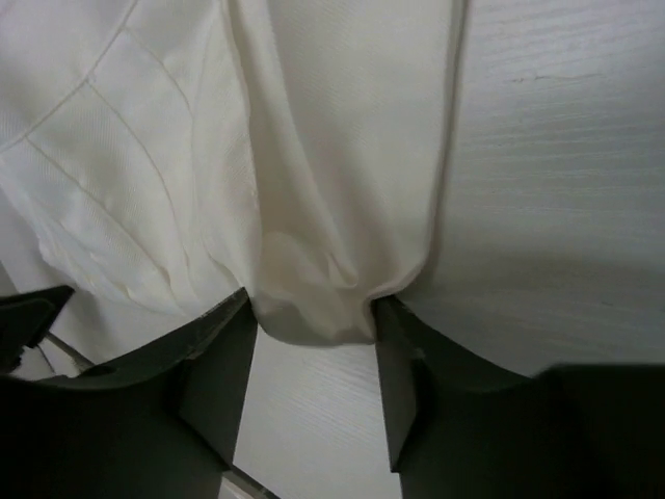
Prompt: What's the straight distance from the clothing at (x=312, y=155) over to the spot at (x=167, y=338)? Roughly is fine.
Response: 7 cm

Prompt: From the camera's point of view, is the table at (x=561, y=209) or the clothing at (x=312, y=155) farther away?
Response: The clothing

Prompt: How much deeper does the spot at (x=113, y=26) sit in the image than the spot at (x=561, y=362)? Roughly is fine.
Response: 5 cm

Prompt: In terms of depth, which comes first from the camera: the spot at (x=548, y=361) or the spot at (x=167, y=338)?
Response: The spot at (x=167, y=338)

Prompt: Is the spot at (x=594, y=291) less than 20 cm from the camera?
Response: Yes

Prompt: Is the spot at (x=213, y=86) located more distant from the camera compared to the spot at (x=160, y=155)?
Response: No

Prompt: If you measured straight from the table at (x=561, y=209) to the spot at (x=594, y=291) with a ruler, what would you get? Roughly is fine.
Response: 2 cm

